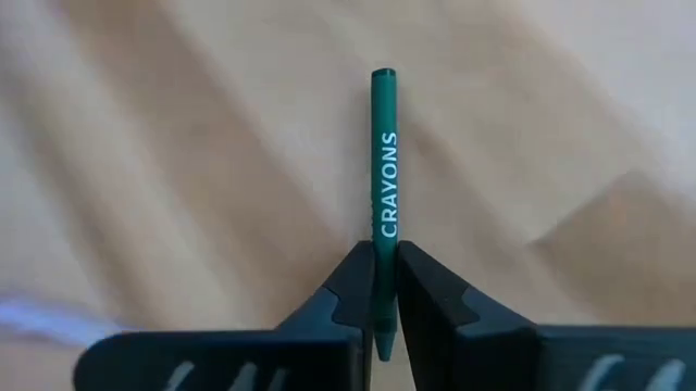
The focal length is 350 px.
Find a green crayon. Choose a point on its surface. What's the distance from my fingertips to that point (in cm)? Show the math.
Where the fingertips would meet: pixel (389, 255), depth ≈ 10.9 cm
Green crayon: pixel (383, 163), depth ≈ 10.1 cm
Forward = object depth − fingertip depth = 10.1 − 10.9 = -0.8 cm
Right of the fingertips ≈ -0.2 cm
Down from the fingertips ≈ -2.8 cm
Distance = √(forward² + right² + down²) = √((-0.8)² + (-0.2)² + (-2.8)²) = 2.9 cm
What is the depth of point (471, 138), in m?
0.112
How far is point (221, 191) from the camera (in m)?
0.130
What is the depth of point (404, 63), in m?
0.118
